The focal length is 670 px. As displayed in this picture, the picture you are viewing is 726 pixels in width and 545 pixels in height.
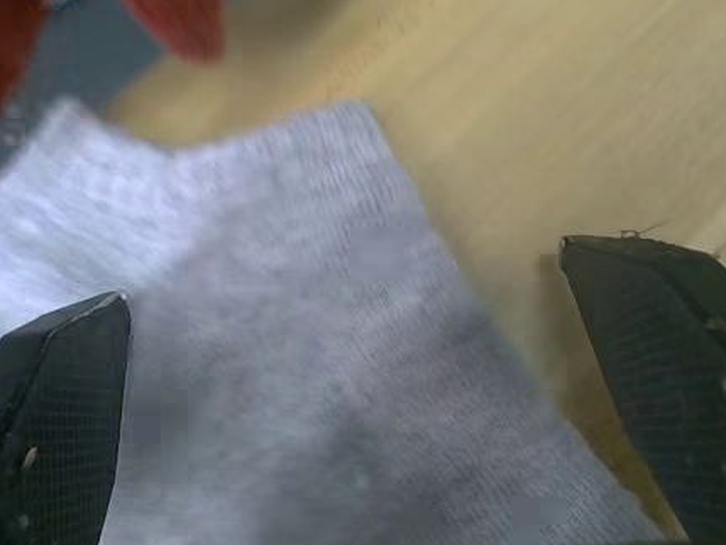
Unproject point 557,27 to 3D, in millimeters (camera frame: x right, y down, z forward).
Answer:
(37, -47, 131)

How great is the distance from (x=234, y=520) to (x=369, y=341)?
0.03 meters

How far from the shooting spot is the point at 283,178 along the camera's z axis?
120 mm

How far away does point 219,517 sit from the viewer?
0.328 feet

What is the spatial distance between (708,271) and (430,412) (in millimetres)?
41

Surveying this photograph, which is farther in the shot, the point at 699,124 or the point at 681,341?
the point at 699,124

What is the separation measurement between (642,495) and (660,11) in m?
0.09

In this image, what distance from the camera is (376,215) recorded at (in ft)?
0.39

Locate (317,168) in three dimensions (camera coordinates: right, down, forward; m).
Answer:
(-0.008, -0.019, 0.121)

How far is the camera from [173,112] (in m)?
0.13

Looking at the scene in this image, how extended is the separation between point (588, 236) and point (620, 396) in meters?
0.03

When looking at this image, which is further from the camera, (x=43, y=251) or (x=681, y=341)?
(x=43, y=251)

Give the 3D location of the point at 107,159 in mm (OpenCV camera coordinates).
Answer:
(-47, -21, 119)

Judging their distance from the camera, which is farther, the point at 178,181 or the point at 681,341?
the point at 178,181

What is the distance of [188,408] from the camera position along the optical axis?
0.10 metres

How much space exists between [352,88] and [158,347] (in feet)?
0.20

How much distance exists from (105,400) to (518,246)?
0.232 feet

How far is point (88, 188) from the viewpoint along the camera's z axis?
0.12 metres

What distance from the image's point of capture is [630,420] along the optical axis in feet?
0.30

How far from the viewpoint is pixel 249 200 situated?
0.12m

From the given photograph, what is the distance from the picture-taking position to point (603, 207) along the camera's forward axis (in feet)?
0.39
